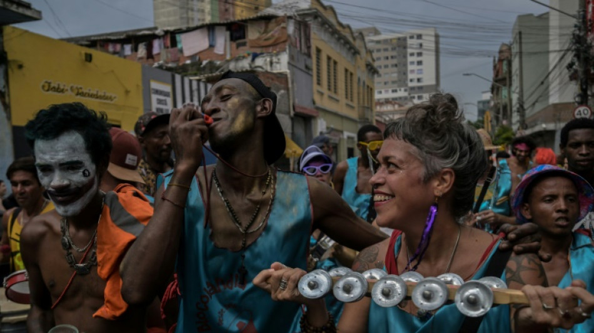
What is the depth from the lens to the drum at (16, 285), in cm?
309.0
